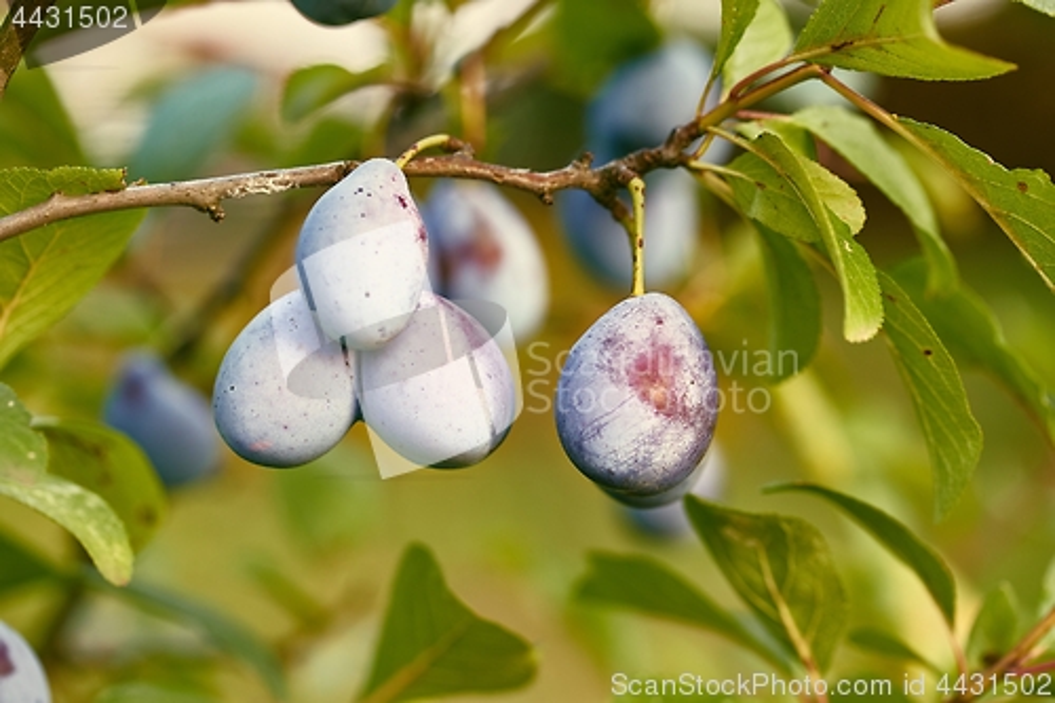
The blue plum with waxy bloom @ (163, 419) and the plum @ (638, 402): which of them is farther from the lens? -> the blue plum with waxy bloom
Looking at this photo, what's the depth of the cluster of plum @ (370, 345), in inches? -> 14.0in
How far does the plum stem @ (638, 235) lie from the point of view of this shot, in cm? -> 37.5cm
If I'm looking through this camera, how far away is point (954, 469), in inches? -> 15.4in
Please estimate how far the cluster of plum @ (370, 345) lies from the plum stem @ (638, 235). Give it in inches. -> 2.4in
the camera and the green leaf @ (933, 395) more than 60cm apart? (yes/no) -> no
